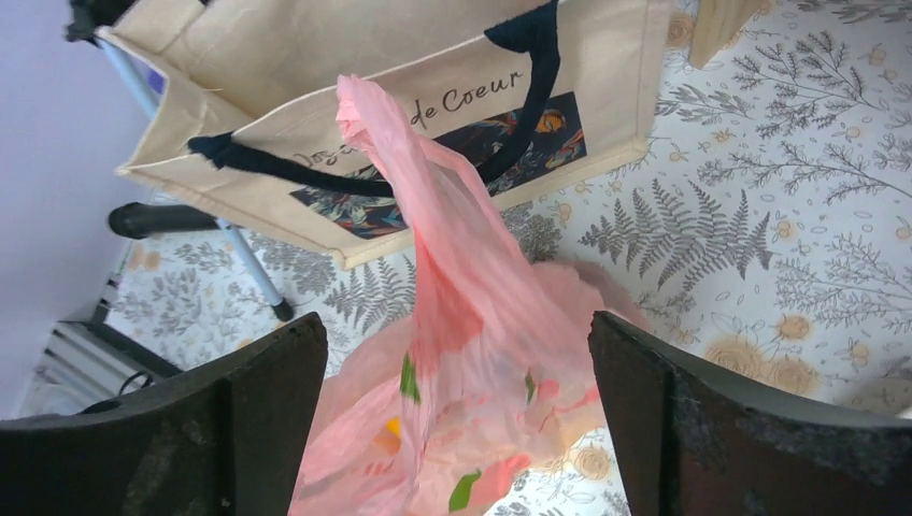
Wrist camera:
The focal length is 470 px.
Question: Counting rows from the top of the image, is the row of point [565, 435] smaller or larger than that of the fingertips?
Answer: Larger

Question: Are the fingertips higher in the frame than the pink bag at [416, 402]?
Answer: Yes

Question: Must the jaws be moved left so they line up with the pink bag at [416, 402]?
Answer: Yes

